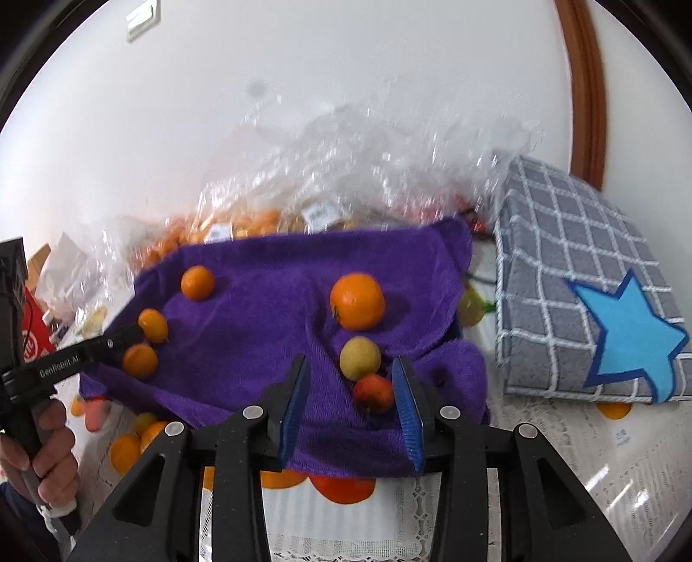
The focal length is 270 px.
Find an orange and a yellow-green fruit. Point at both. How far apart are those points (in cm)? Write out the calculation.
Orange: at (357, 299), depth ≈ 18.3 cm
Yellow-green fruit: at (359, 359), depth ≈ 15.9 cm
Offset across the image ≈ 3.7 cm
Depth offset = 18.3 - 15.9 = 2.4 cm
Total distance = sqrt(offset across the image^2 + depth offset^2) = sqrt(3.7^2 + 2.4^2) = 4.4 cm
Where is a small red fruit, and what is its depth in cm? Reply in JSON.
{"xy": [373, 395], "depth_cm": 13.6}
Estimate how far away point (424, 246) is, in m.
0.242
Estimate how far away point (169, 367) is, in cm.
19.1
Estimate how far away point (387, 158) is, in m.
0.305
